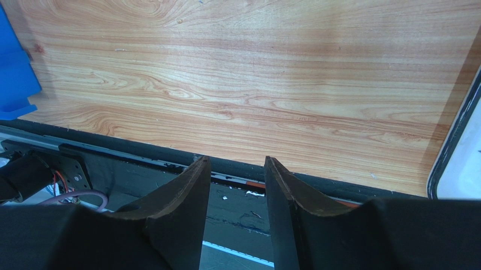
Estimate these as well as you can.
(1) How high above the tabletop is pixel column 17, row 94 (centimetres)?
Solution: 3.2 centimetres.
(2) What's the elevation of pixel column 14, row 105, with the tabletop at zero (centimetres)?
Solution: 4.2 centimetres.
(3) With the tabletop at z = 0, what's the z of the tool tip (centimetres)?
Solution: 9.4 centimetres.
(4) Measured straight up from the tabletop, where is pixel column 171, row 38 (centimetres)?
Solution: 0.0 centimetres.
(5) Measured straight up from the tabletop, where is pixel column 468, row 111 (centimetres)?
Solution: 1.7 centimetres.
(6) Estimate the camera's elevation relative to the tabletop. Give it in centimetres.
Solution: 20.7 centimetres.
